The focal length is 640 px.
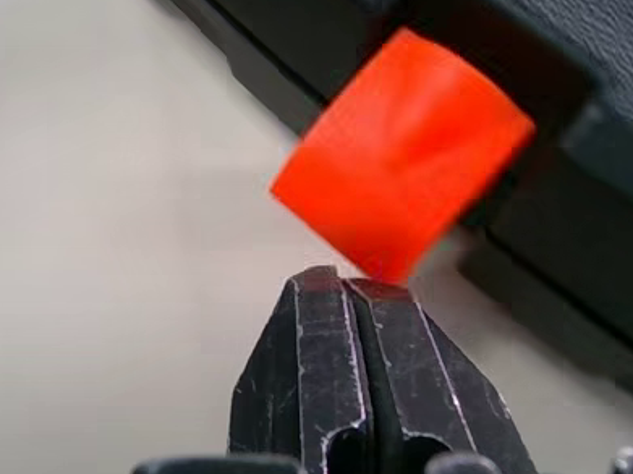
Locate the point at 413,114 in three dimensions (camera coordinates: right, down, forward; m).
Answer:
(0.014, -0.018, 0.096)

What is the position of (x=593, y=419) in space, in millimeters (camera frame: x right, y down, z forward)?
(60, 40, 137)

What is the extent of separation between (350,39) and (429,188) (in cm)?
3.2

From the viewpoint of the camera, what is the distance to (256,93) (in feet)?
0.555

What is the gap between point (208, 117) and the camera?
17.1cm

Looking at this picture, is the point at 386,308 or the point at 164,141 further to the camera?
the point at 164,141

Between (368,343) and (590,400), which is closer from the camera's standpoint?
(368,343)

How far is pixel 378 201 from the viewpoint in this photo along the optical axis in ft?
0.325

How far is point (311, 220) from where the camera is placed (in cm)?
10.5

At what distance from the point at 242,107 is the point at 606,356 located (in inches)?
4.22

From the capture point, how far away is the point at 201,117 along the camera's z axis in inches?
6.72

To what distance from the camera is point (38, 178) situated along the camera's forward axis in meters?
0.160

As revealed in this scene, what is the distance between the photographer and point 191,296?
0.486 feet

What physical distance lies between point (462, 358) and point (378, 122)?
0.039 metres

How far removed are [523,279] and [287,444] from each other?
0.084 meters

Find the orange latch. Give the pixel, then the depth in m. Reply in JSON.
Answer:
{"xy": [402, 156], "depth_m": 0.096}

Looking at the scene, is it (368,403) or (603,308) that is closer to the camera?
(368,403)

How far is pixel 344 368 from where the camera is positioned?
0.235 feet
